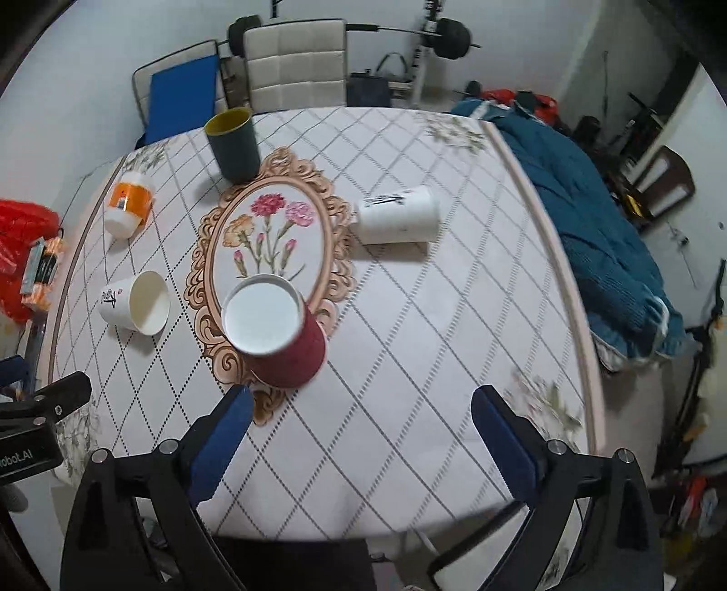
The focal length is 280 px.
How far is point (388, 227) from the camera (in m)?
0.30
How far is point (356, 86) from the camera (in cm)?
148.9
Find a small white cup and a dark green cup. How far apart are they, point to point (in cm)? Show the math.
Small white cup: at (405, 216), depth ≈ 29.5 cm
Dark green cup: at (231, 132), depth ≈ 28.2 cm
Gap across the image ≈ 25.1 cm
Depth gap = 29.5 - 28.2 = 1.3 cm
Distance = √(gap across the image² + depth gap²) = √(25.1² + 1.3²) = 25.1 cm
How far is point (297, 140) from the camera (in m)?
0.43
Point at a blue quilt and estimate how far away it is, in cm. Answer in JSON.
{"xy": [574, 196], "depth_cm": 95.6}
